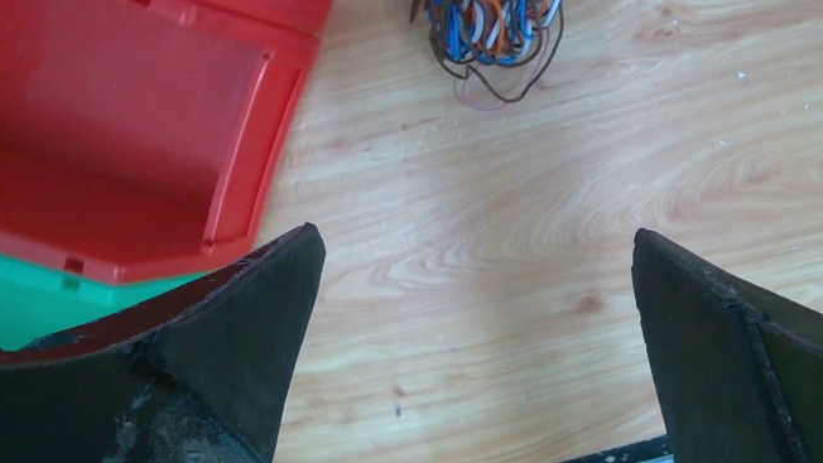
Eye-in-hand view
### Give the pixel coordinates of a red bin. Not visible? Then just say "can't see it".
<110, 83>

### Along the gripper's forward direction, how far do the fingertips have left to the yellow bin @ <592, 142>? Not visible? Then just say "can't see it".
can't see it

